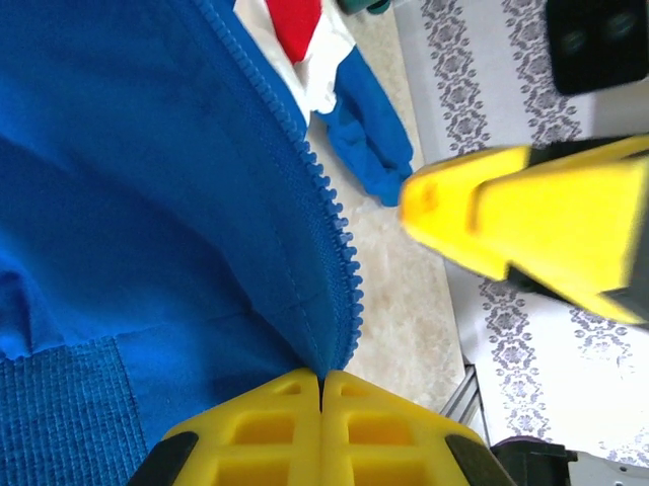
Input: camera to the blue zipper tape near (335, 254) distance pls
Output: That's 9.5 centimetres.
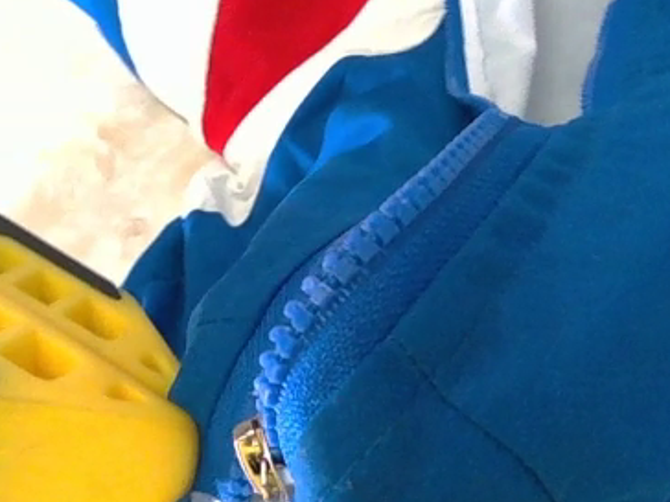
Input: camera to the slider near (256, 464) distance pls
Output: That's 9.8 centimetres.
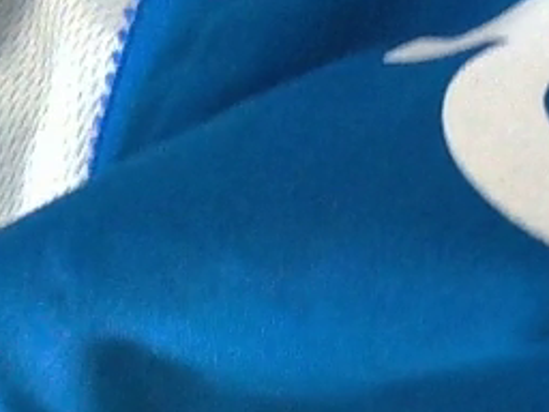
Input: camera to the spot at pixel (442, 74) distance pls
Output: That's 10.9 centimetres.
